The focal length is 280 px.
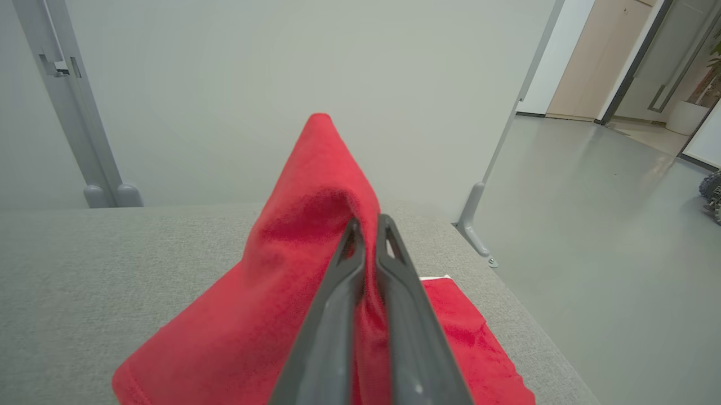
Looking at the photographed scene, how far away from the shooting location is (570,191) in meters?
1.750

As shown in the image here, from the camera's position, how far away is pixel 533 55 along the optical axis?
27.02 inches

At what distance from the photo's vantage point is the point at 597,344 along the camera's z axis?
32.73 inches

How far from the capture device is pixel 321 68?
0.578 meters

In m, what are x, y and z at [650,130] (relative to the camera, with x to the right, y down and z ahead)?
(3.802, -0.940, 3.484)

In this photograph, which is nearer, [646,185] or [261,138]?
[261,138]

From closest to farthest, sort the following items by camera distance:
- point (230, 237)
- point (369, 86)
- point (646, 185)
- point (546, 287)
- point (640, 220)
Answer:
point (230, 237) < point (369, 86) < point (546, 287) < point (640, 220) < point (646, 185)

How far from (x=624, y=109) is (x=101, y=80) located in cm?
478.6

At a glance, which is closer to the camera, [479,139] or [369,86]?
[369,86]

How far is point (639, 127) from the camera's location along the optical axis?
140.48 inches

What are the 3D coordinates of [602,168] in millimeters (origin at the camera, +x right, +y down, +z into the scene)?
(1904, -266, 2141)

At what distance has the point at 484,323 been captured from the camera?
272mm

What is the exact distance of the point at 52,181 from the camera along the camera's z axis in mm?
565

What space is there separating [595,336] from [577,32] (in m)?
3.057

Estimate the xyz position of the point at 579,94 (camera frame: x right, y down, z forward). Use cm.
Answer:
(246.5, -121.2, 305.4)

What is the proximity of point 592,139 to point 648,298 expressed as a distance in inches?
94.15

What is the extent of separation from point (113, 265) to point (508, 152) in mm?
2405

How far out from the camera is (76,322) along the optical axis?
0.715 ft

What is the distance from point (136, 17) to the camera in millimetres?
457

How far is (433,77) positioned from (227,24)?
0.443 meters

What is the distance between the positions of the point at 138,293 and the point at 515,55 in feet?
2.783

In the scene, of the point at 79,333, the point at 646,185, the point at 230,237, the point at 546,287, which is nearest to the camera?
the point at 79,333

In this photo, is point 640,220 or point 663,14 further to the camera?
point 663,14
